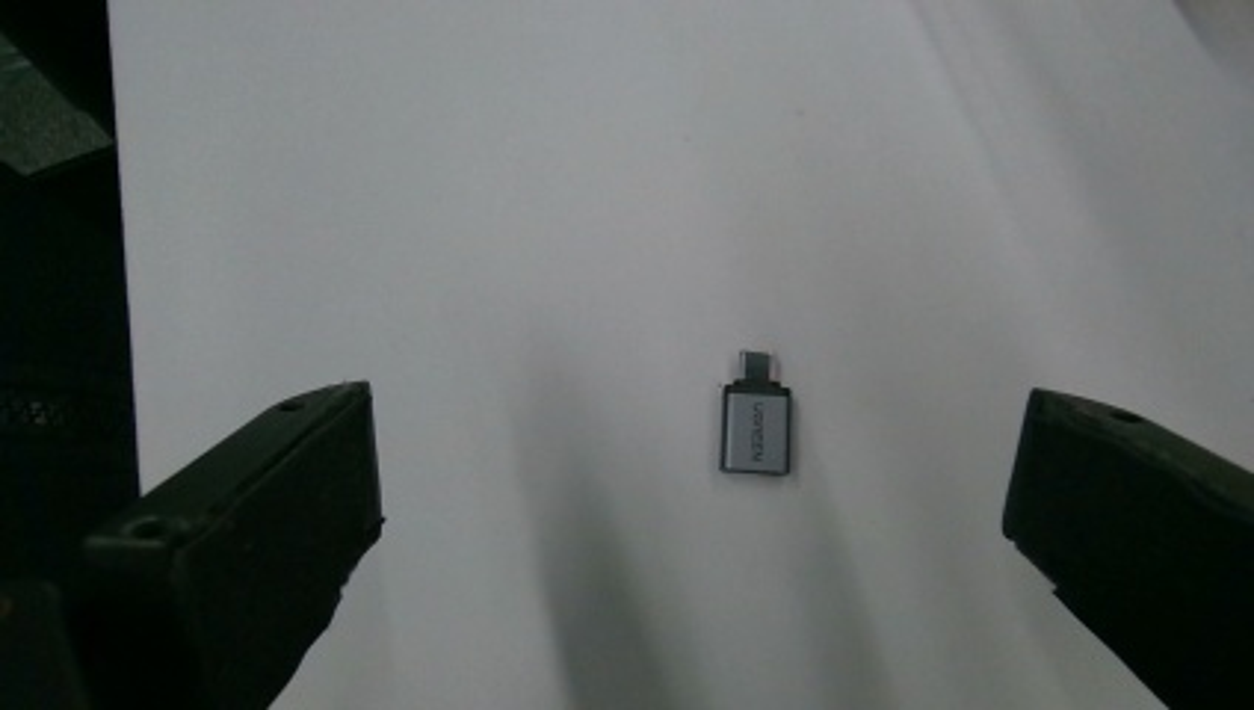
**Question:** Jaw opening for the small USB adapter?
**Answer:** 1.4 cm.

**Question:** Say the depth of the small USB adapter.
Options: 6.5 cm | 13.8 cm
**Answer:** 13.8 cm

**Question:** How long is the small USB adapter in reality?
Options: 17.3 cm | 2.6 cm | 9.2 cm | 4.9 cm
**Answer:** 2.6 cm

